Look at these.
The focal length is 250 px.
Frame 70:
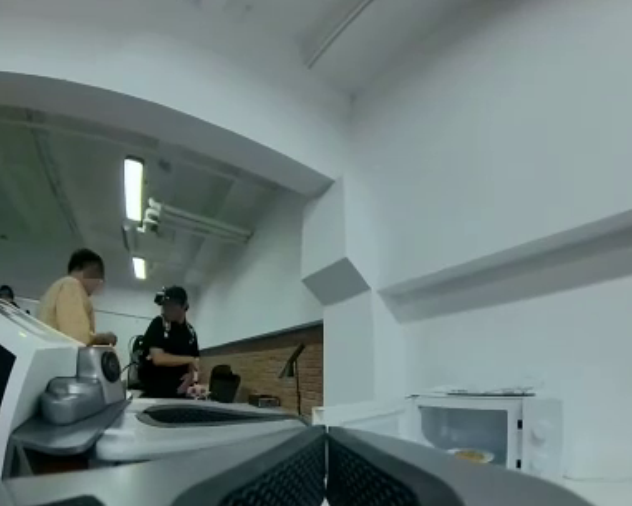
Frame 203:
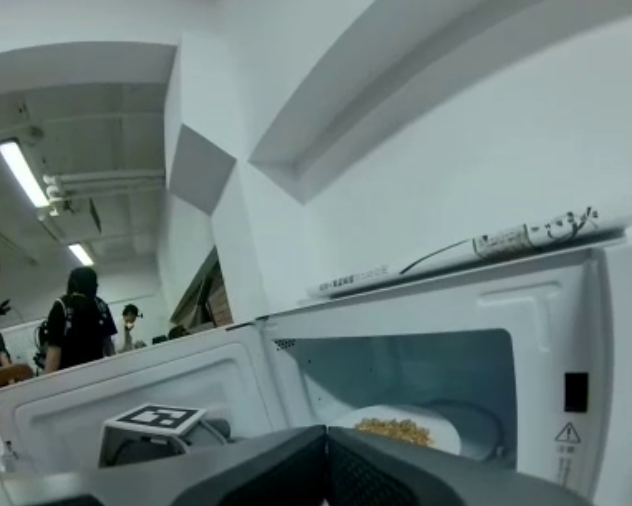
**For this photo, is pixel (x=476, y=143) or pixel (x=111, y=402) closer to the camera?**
pixel (x=111, y=402)

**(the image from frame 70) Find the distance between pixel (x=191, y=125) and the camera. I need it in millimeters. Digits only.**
1202

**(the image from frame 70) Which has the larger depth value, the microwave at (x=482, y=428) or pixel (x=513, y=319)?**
pixel (x=513, y=319)

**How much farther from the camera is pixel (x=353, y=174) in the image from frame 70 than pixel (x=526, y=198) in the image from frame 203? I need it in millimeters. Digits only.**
1176

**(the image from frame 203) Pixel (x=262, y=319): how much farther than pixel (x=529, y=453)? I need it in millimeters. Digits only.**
245

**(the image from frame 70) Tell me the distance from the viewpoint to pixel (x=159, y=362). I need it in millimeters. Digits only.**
1315

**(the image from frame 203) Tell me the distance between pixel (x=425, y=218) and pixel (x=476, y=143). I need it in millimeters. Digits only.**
178

